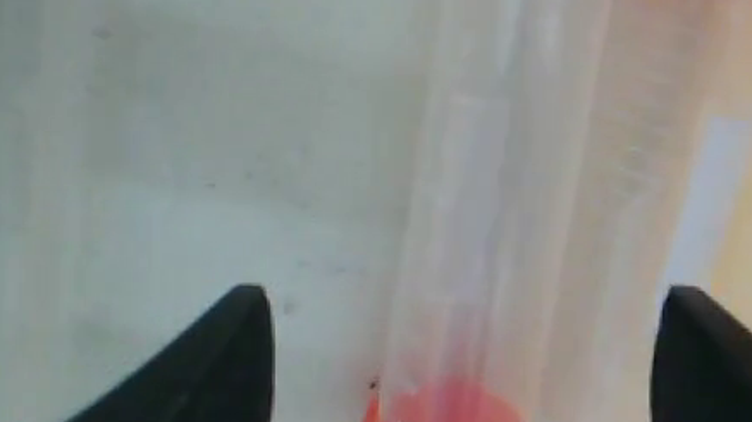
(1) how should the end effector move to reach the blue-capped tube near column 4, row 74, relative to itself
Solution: Left by 77 mm; up by 30 mm; forward by 36 mm.
